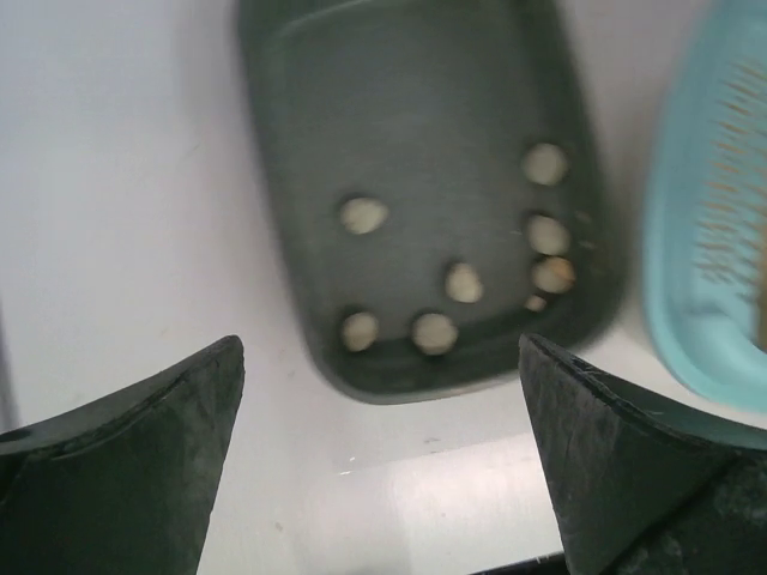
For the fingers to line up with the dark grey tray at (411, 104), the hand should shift 2.6 centimetres to the right.
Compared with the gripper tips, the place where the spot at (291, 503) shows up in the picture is lower.
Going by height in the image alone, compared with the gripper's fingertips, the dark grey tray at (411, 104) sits higher.
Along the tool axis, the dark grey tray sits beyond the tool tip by 30.6 centimetres.
